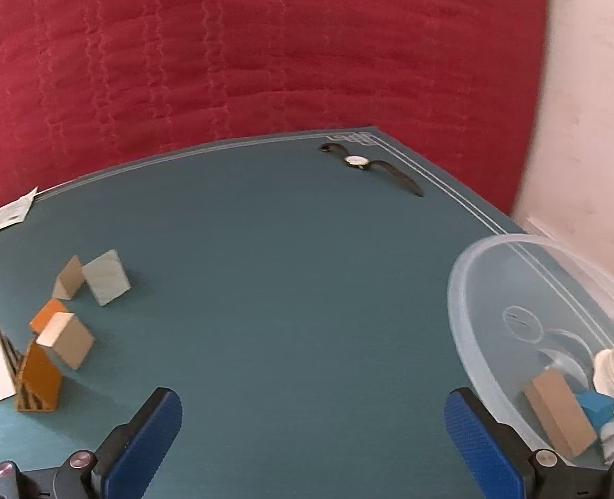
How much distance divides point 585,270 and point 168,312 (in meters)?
0.36

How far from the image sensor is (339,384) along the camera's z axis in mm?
170

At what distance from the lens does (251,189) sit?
0.37 metres

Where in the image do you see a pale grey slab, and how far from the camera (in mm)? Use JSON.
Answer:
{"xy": [107, 278], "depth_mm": 213}

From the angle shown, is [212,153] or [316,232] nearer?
[316,232]

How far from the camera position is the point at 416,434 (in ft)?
0.47

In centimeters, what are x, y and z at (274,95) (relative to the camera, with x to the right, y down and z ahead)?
(-5.7, -27.0, 51.7)

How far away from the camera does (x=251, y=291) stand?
232 mm

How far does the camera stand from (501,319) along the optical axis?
20.4cm

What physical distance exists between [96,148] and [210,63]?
23.9cm

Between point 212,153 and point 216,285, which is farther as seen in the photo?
point 212,153

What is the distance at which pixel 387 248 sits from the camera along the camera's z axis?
0.28 meters

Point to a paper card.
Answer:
(4, 216)

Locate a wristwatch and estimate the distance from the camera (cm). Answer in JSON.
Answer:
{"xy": [369, 163], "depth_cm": 40.6}

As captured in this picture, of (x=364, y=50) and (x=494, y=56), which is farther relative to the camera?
(x=494, y=56)

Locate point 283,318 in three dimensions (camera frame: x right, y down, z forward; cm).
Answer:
(-1.5, 4.6, 21.1)

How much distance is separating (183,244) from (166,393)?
208 mm

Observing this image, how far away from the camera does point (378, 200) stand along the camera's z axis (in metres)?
0.35

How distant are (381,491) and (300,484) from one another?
0.04 m

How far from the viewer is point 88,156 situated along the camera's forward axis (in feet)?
1.50
